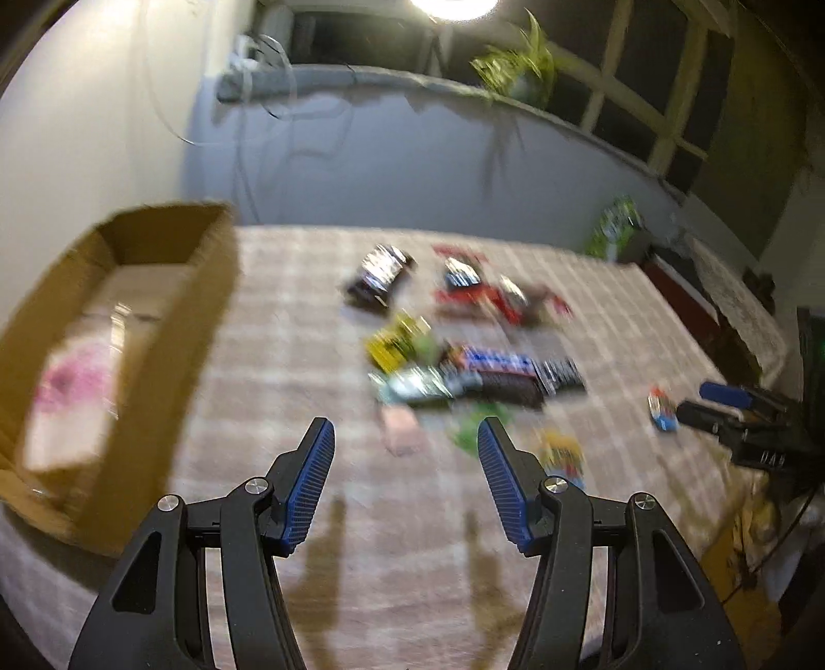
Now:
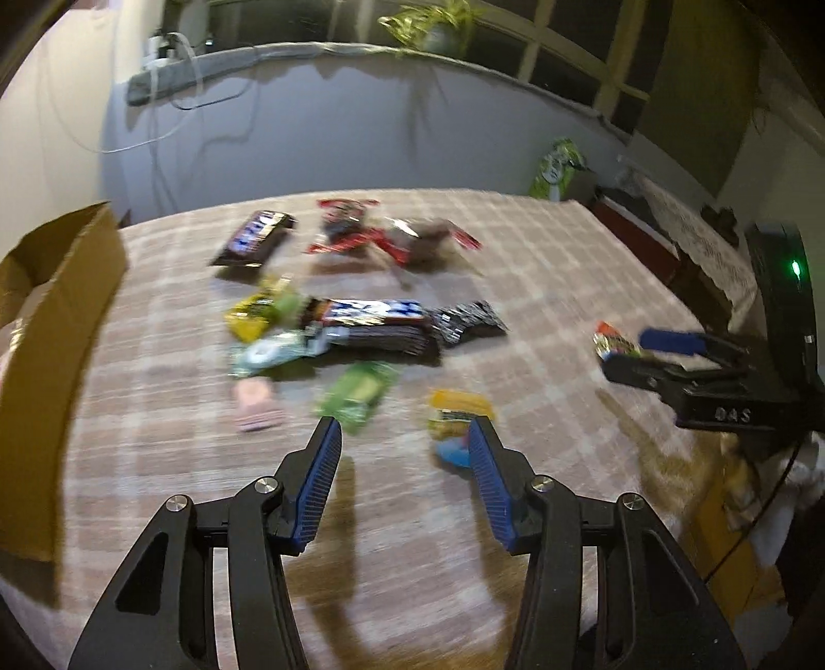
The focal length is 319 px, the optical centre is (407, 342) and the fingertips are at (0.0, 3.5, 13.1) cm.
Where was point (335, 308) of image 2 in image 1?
[469, 355]
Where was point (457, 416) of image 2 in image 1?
[557, 455]
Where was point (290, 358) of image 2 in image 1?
[431, 394]
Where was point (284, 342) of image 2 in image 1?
[423, 378]
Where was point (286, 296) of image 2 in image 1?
[423, 336]
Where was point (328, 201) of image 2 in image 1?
[442, 249]
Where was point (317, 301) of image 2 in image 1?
[450, 345]
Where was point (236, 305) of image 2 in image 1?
[376, 336]
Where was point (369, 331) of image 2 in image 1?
[497, 379]
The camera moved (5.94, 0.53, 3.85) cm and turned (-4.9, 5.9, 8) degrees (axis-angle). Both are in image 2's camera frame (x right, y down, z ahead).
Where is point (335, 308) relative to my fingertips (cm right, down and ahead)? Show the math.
Match in image 1: (469, 355)
Lens distortion: small
Without the rotation = (469, 355) rotated by (4.9, -5.9, -8) degrees = (435, 321)
Disparity in x = 435 - 335 = 100 px
Pixels from centre = 435 - 407 = 28 px
Depth = (focal length * move right - pixels from centre * move ahead) / disparity = (319 * 5.94 - 28 * 3.85) / 100 = (1894.86 - 107.8) / 100 = 1787.06 / 100 = 17.9 cm
Right of the camera = (x - centre x) * depth / focal length = (335 - 407) * 17.9 / 319 = -4.0 cm
Down from the camera = (y - centre y) * depth / focal length = (308 - 342) * 17.9 / 319 = -1.9 cm
From the fingertips = (right, down, depth) - fingertips = (-4.0, -1.9, 17.9) - (0.0, 3.5, 13.1) = (-4.0, -5.4, 4.8) cm
If I closed now, would that point be between the fingertips? no
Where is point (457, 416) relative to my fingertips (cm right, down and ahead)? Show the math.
Match in image 1: (557, 455)
Lens distortion: too large to triangulate
Estimated depth: about 13.9 cm
Right of the camera = (x - centre x) * depth / focal length = (457 - 407) * 13.9 / 319 = 2.2 cm
Down from the camera = (y - centre y) * depth / focal length = (416 - 342) * 13.9 / 319 = 3.2 cm
From the fingertips = (right, down, depth) - fingertips = (2.2, 3.2, 13.9) - (0.0, 3.5, 13.1) = (2.2, -0.3, 0.8) cm
If I closed now, would that point be between the fingertips? maybe
